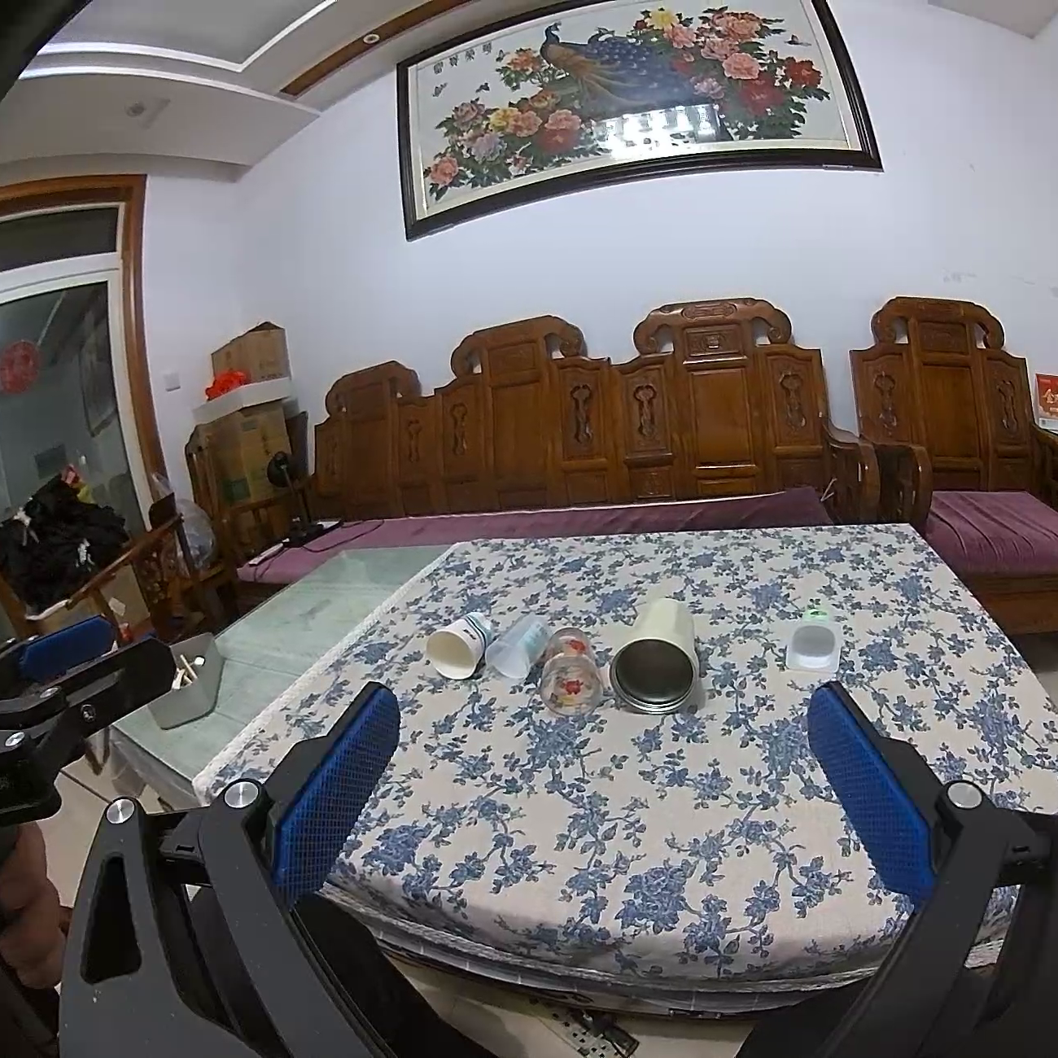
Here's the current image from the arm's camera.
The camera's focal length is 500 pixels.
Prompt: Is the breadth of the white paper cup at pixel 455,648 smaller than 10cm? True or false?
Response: True.

